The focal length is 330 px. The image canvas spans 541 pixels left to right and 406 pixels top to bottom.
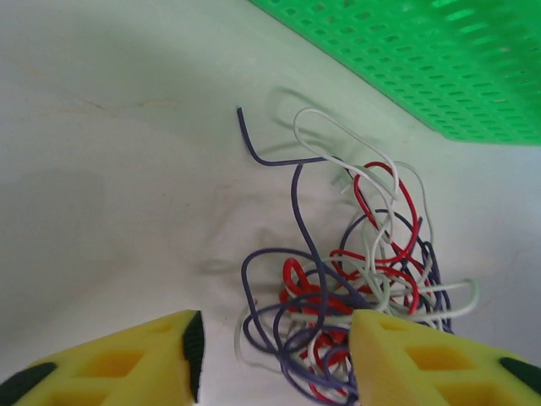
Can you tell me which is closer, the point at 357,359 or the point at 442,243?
the point at 357,359

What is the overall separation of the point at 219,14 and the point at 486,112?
0.388 feet

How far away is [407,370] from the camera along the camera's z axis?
6.1 cm

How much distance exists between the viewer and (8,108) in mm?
93

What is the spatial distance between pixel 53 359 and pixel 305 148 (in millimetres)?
117

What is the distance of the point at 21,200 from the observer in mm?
95

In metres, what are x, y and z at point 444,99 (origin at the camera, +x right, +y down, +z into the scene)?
(0.076, -0.045, 0.144)

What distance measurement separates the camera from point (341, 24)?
0.384 feet

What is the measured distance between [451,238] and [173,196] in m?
0.186

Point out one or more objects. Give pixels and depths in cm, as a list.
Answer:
- basket [423, 59]: 11.9 cm
- knot [355, 288]: 13.9 cm

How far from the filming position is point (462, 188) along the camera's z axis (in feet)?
0.739

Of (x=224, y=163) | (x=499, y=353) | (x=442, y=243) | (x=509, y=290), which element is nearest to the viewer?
(x=499, y=353)

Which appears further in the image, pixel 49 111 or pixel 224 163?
pixel 224 163

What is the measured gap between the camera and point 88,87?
4.10 inches

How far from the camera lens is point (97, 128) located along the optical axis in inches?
4.16

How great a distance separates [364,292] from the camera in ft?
0.464

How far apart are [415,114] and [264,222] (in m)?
0.106

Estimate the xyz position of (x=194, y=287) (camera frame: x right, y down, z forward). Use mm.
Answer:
(-28, 31, 123)
